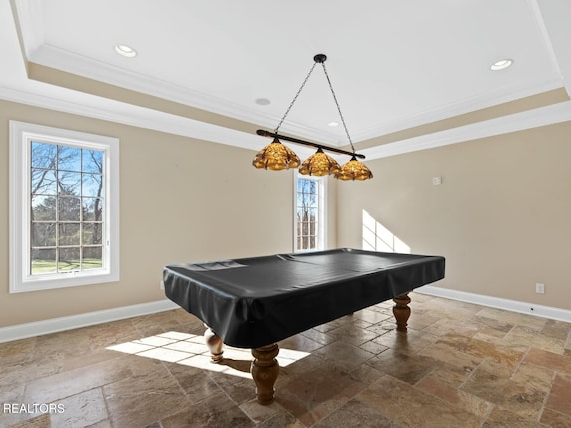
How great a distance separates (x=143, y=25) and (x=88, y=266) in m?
2.77

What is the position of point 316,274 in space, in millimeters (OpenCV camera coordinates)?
(260, 493, 2318)

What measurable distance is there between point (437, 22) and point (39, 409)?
4039 millimetres

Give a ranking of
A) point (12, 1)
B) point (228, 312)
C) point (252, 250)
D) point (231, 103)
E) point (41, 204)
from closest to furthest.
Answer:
point (228, 312) < point (12, 1) < point (41, 204) < point (231, 103) < point (252, 250)

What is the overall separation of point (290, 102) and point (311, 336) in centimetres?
301

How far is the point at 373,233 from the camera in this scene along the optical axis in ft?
17.7

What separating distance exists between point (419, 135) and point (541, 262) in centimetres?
236

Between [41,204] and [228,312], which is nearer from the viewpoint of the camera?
[228,312]

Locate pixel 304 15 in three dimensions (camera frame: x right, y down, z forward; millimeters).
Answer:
(158, -1591, 2274)

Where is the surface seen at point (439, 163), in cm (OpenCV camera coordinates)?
(247, -80, 447)

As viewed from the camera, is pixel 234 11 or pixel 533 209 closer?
pixel 234 11

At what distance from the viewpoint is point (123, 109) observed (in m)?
3.46

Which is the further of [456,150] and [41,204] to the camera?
[456,150]

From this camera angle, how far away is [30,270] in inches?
126

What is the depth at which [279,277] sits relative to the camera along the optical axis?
7.36 feet

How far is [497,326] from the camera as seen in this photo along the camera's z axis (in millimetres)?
3174

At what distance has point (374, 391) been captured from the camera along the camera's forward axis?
2015mm

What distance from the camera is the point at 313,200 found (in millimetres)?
6033

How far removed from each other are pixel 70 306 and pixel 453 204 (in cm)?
524

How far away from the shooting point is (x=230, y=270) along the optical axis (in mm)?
2560

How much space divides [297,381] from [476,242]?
11.2 ft

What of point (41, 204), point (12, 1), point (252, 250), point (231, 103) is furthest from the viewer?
point (252, 250)

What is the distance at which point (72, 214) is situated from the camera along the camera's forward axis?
3.47 m
